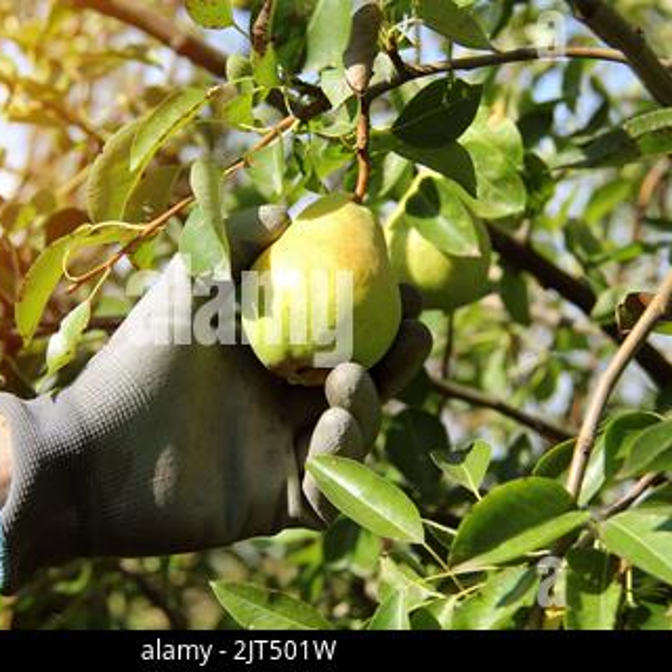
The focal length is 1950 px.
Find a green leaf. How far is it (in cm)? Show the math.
Pixel: (513, 523)
Endpoints: (450, 553), (570, 496)
Size in pixels = sqrt((570 - 450)^2 + (553 - 496)^2) = 133 px
Physical size ≈ 4.6 cm
Distance from the camera = focal length * physical size / size in pixels = 1950 * 4.6 / 133 = 67.4 cm
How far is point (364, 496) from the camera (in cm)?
73.4
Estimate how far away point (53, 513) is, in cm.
83.4
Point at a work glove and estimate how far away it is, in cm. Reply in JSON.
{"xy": [183, 433], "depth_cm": 85.3}
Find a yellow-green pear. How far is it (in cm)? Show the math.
Pixel: (322, 292)
Endpoints: (288, 381), (358, 204)
Size in pixels = sqrt((358 - 288)^2 + (381 - 204)^2) = 190 px
Physical size ≈ 7.8 cm
Distance from the camera = focal length * physical size / size in pixels = 1950 * 7.8 / 190 = 80.1 cm
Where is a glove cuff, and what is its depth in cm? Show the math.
Pixel: (38, 492)
Endpoints: (17, 589), (45, 397)
Size in pixels = sqrt((45 - 17)^2 + (589 - 397)^2) = 194 px
Physical size ≈ 8.2 cm
Distance from the camera = focal length * physical size / size in pixels = 1950 * 8.2 / 194 = 82.4 cm
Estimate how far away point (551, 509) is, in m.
0.671
